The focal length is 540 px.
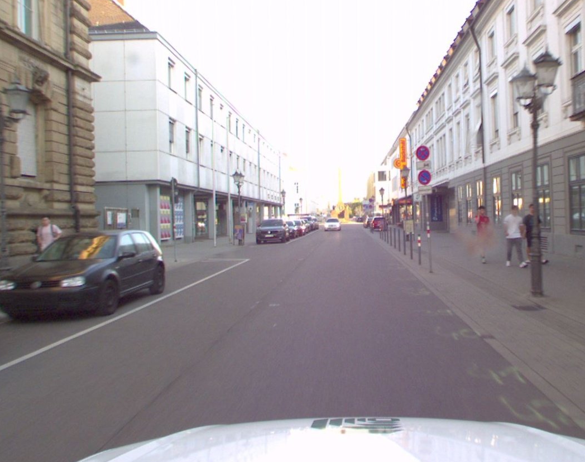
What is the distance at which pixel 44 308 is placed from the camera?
907 cm

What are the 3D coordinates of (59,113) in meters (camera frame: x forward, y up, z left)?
(20.67, 4.26, 8.32)

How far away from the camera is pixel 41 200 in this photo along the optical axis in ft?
65.4

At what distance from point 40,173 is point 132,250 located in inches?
425

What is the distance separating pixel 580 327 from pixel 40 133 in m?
18.8

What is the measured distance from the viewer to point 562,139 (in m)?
16.7

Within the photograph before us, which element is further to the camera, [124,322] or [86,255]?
[86,255]

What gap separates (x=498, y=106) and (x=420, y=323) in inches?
761

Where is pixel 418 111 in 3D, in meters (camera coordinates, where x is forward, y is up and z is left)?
(48.23, 10.80, -11.86)

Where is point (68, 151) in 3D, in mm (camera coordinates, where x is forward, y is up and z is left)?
(21225, 2986, 8191)

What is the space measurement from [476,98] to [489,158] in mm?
4172

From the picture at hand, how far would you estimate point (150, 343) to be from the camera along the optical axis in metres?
7.09

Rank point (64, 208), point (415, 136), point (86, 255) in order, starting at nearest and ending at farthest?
point (86, 255), point (64, 208), point (415, 136)

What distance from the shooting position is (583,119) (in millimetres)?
13503

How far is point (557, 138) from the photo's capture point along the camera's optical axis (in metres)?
17.0

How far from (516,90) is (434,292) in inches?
170

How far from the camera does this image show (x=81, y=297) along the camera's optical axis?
29.6ft

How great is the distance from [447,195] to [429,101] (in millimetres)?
8784

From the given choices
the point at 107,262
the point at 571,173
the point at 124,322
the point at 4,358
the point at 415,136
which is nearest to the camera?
the point at 4,358

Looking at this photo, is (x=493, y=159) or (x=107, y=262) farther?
(x=493, y=159)

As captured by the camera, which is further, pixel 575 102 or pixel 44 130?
pixel 44 130

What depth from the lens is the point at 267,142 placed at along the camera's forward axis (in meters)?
70.0

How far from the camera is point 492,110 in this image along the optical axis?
996 inches
